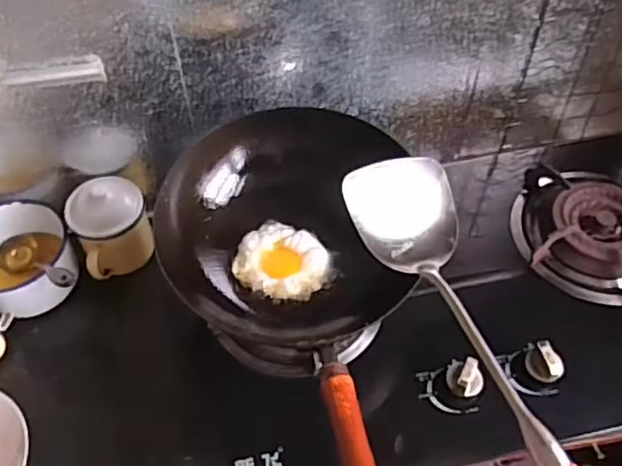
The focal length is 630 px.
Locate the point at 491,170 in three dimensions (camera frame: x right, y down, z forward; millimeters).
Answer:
(294, -101, 1040)

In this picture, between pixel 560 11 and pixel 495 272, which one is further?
pixel 495 272

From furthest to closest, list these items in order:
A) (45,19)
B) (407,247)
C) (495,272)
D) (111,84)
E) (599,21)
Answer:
(495,272) > (599,21) > (111,84) > (45,19) > (407,247)

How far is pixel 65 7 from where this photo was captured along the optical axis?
665 millimetres

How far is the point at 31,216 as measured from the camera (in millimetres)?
875

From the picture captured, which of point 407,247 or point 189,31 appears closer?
point 407,247

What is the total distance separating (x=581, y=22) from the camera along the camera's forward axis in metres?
0.838

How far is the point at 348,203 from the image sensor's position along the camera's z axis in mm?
514

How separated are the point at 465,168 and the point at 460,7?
0.326 metres

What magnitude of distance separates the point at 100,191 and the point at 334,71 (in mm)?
341

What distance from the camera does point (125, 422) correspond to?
0.792 metres

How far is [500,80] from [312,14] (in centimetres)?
29.8

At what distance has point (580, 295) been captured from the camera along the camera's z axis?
77.8 cm

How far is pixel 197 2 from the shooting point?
0.701 meters

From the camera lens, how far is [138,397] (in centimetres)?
80.4

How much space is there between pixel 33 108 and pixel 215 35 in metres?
0.241

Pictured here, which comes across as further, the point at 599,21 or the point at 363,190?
the point at 599,21

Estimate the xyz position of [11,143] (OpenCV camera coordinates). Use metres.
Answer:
(-0.388, -0.115, 0.801)

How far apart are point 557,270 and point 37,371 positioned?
694 millimetres

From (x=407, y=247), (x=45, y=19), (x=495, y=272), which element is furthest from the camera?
(x=495, y=272)

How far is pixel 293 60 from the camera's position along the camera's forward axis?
79.1 centimetres

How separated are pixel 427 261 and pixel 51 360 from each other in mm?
570

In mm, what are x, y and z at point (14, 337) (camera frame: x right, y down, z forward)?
(-406, 143, 833)
